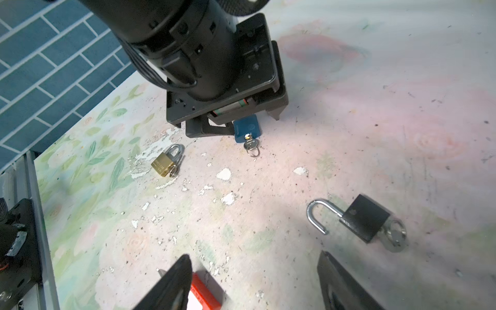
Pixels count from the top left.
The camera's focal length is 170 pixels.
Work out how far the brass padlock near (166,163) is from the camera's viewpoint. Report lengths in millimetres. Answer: 273mm
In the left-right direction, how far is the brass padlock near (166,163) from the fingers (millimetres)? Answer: left by 132mm
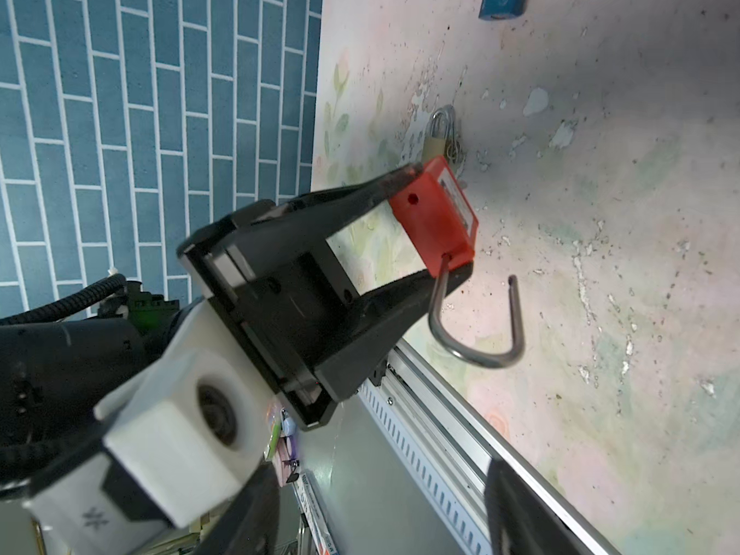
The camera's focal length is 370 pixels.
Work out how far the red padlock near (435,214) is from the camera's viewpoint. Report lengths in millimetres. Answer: 148mm
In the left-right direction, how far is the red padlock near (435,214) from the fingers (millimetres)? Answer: right by 25mm
